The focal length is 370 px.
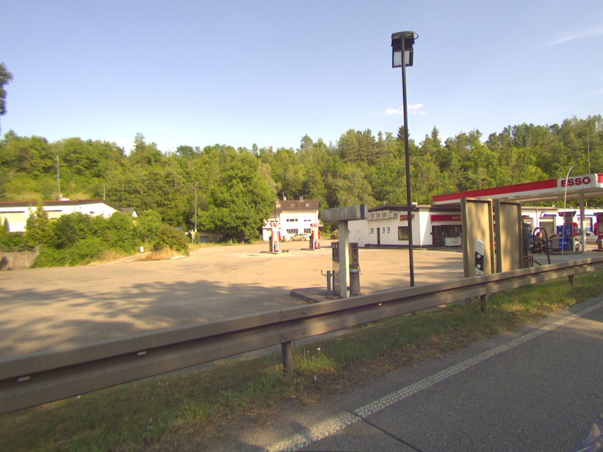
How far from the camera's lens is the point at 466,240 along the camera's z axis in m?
7.49

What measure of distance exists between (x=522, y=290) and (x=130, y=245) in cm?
4753

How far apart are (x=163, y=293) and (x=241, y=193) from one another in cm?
5708

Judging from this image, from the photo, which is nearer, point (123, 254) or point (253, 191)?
point (123, 254)

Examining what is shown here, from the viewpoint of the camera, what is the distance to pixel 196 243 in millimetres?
62484

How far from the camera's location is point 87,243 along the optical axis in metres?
40.9

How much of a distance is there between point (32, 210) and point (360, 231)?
3656 cm

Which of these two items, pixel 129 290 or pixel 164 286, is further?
pixel 164 286

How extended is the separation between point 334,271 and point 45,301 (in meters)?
8.92

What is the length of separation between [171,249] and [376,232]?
22.8m

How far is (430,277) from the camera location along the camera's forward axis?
1451cm

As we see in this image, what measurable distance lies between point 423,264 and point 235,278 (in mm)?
10447

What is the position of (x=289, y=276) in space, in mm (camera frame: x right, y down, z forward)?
(-521, 2145, 16597)

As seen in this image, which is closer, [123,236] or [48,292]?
[48,292]

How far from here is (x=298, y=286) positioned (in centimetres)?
1311

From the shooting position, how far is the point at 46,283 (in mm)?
16700

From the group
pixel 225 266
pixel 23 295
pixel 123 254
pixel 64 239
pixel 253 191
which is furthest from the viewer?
pixel 253 191

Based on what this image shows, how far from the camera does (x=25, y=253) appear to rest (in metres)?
39.9

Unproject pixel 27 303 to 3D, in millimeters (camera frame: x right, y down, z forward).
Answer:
(-8169, 2225, 11566)

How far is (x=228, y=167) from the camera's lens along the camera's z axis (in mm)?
70126

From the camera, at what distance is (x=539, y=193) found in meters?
31.5

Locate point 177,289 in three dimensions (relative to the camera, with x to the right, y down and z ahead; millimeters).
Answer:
(-4454, 2192, 13682)

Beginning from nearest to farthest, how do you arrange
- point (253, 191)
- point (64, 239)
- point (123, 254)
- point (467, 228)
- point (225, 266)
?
1. point (467, 228)
2. point (225, 266)
3. point (64, 239)
4. point (123, 254)
5. point (253, 191)
